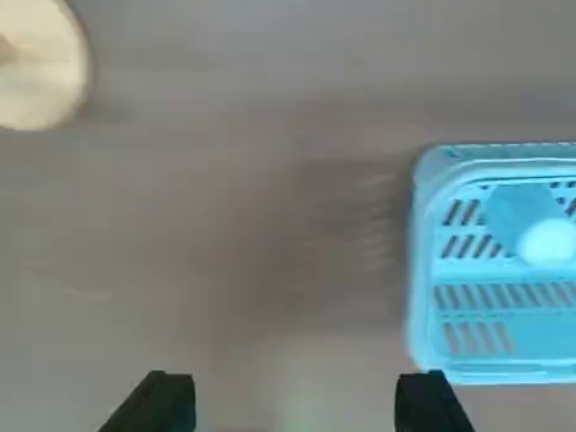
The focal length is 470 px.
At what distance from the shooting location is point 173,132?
48.8 centimetres

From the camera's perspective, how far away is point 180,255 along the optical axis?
54.4 centimetres

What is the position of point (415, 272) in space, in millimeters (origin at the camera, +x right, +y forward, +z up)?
(101, 366, -45)

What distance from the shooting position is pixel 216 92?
469 mm

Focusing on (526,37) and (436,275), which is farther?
(436,275)

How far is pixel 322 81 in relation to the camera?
45.5cm

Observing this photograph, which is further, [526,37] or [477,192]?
[477,192]

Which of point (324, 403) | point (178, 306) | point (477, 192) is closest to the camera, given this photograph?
point (477, 192)

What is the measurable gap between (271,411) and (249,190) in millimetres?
316

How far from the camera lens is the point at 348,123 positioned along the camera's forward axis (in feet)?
1.54

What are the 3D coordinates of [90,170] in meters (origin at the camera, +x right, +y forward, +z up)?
(-0.205, 0.513, 0.047)

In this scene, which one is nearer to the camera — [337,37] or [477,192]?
[337,37]

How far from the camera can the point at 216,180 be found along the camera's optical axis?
50.4 centimetres

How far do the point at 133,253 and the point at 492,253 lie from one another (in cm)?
40.5

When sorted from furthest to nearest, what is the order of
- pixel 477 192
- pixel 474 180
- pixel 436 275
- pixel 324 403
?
1. pixel 324 403
2. pixel 436 275
3. pixel 477 192
4. pixel 474 180

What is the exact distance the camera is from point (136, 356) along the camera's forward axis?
0.61m

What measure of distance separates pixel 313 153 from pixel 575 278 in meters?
0.33

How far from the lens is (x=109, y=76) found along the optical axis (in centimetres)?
47.2

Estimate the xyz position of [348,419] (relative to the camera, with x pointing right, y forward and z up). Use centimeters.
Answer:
(8.2, 62.5, -27.6)

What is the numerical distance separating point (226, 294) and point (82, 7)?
324mm

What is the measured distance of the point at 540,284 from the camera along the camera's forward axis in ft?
1.63

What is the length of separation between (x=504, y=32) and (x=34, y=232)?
531 mm

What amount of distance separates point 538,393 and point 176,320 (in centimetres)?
47.6
